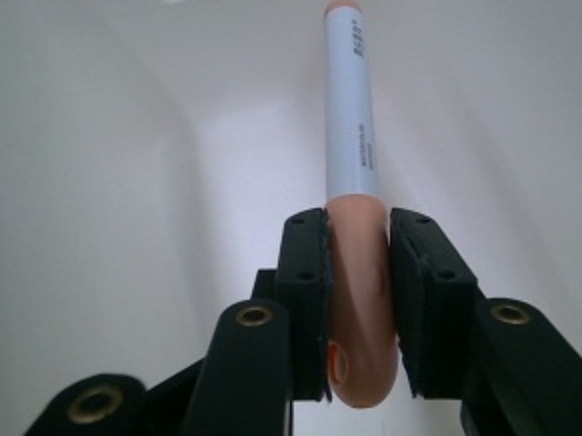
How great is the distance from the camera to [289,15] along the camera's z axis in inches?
9.40

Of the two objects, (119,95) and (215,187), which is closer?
(119,95)

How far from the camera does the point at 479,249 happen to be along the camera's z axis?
8.95 inches

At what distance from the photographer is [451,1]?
19.6cm

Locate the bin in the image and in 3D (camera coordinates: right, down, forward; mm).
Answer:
(79, 125), at (-89, -39, 189)

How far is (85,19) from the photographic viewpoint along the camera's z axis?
0.655ft

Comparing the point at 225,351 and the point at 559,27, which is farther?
the point at 559,27

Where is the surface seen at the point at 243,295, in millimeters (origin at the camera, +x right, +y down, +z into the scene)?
(-25, 41, 236)

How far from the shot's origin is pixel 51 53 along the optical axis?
17.6cm

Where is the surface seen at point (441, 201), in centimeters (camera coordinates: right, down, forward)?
(8.7, -1.0, 24.7)

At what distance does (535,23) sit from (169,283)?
0.201 m

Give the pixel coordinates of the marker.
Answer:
(355, 125)

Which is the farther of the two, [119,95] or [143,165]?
[143,165]

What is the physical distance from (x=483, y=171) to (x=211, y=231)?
150 millimetres

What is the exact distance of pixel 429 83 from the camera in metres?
0.232

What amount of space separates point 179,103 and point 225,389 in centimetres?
23.9

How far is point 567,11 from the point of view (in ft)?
0.461

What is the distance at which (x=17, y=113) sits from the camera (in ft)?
0.436

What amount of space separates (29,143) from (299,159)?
0.162 meters
